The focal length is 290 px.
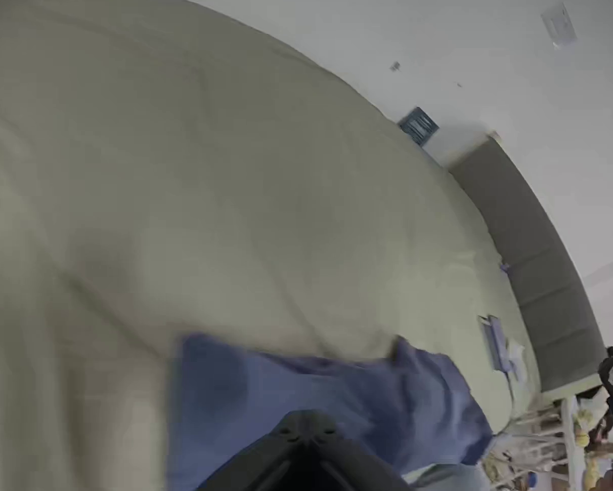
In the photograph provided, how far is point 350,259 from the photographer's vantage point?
14.64 inches

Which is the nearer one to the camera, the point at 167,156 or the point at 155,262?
the point at 155,262

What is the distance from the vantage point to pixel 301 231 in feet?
1.102

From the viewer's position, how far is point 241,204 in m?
0.296

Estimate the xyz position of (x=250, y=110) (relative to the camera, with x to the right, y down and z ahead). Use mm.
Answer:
(-85, -210, 410)

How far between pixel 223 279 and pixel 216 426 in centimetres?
12.0

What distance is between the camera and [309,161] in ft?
1.425

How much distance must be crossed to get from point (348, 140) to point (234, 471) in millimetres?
621

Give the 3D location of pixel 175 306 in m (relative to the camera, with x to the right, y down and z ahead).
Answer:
(-0.098, 0.043, 0.198)

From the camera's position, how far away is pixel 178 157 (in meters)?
0.274

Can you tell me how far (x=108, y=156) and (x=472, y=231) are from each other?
102.8 centimetres

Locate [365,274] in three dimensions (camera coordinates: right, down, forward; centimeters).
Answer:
(8.0, 3.8, 37.7)

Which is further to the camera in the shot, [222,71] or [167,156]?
[222,71]

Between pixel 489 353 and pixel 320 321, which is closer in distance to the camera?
pixel 320 321

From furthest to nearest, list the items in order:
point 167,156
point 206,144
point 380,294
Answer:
point 380,294, point 206,144, point 167,156

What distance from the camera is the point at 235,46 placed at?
1.795 feet

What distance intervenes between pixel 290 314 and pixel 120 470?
0.194 metres

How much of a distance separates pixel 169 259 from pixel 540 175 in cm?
214.8

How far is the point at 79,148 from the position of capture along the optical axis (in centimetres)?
20.5

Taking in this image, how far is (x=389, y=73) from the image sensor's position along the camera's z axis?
1012 mm

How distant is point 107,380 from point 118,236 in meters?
0.109

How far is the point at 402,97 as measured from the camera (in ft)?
3.630

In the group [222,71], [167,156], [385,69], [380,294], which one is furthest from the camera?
[385,69]
